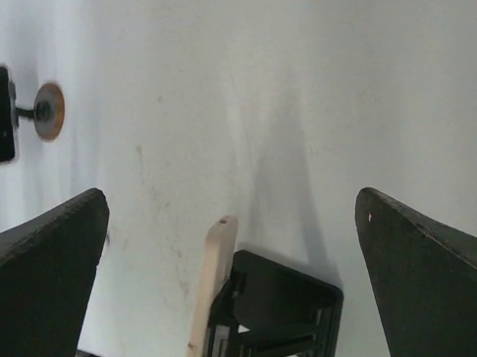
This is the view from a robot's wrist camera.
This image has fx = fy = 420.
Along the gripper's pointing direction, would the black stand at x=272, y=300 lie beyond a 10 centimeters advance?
No
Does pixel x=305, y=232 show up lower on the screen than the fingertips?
Yes
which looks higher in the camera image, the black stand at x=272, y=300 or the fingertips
The fingertips
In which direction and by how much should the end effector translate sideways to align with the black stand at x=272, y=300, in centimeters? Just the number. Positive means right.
3.7
